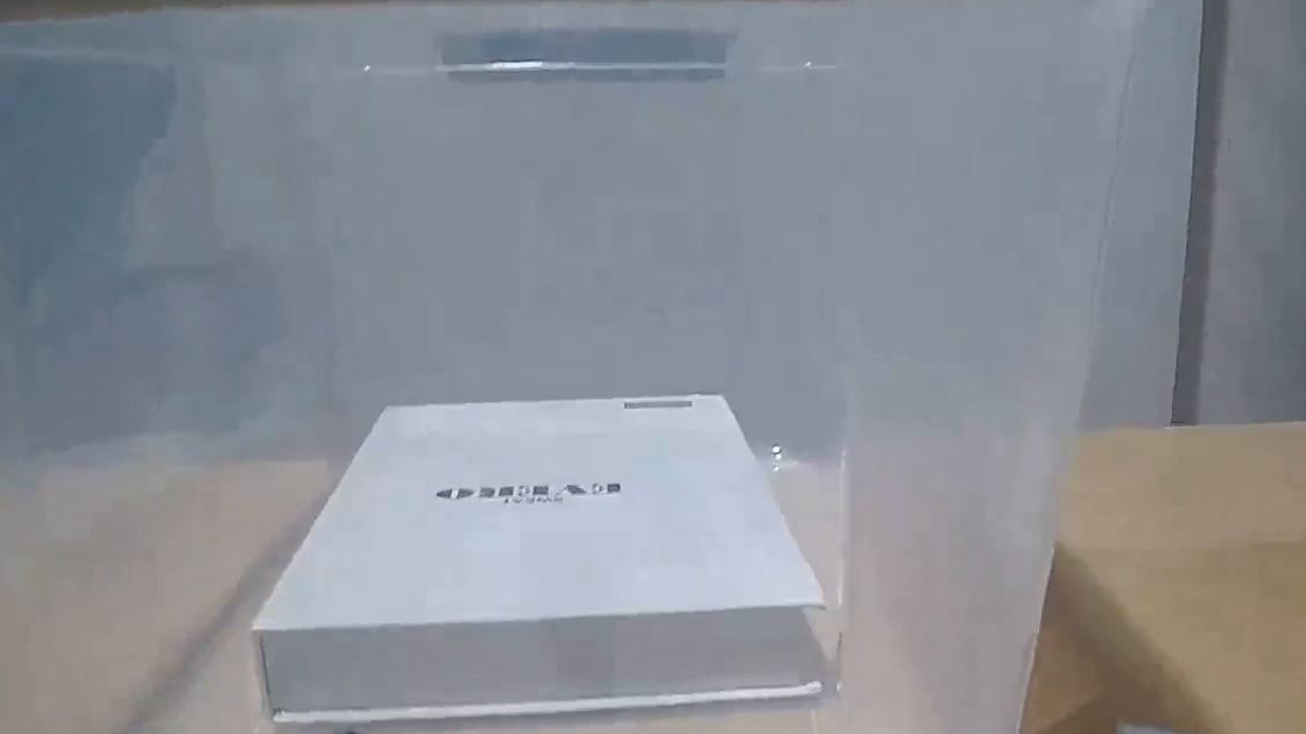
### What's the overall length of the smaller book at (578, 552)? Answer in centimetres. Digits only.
9.9

